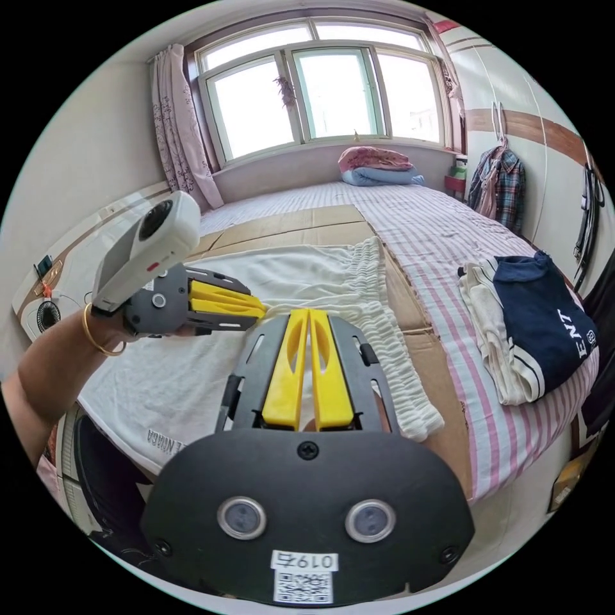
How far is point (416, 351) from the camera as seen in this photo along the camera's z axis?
30.6cm

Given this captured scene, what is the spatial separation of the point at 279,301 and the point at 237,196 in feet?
9.07

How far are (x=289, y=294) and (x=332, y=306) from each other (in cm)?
13.4

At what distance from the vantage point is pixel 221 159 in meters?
2.14

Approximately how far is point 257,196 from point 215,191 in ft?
2.14

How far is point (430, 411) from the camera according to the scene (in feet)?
0.64

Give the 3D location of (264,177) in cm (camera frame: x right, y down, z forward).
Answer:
(-63.3, -197.0, 217.0)

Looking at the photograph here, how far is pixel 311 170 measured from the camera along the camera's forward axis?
2.09 m

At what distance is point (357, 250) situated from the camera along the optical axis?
20.29 inches

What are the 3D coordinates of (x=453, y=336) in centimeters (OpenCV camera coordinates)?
(33.3, 5.4, 33.3)

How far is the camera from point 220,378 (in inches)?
12.76

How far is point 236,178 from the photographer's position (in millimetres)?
2141

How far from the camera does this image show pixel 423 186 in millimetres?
1468

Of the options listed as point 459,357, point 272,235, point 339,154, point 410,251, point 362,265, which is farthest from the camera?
point 339,154

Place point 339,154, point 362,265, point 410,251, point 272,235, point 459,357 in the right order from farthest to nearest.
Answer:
point 339,154 → point 272,235 → point 410,251 → point 362,265 → point 459,357

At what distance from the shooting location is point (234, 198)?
2333 millimetres

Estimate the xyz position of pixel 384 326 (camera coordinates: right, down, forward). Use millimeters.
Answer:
(138, 24, 305)

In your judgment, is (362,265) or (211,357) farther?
(362,265)

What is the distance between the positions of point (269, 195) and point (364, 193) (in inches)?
53.44

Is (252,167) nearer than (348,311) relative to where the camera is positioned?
No

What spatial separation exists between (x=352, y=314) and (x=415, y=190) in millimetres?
1828

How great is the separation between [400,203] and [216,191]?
250.8 centimetres

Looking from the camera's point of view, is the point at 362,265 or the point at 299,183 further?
the point at 299,183
